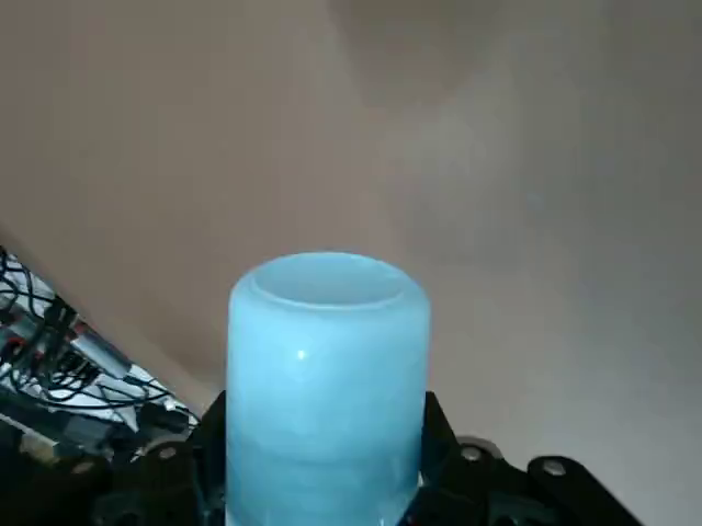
<question>Point to the blue IKEA cup, then give the depth in centimetres.</question>
<answer>(327,384), 10.2 centimeters</answer>
<question>Tell me the distance from the viewpoint to the spot at (262,328). Report lengths in centimetres.</question>
<answer>roughly 10.4 centimeters</answer>
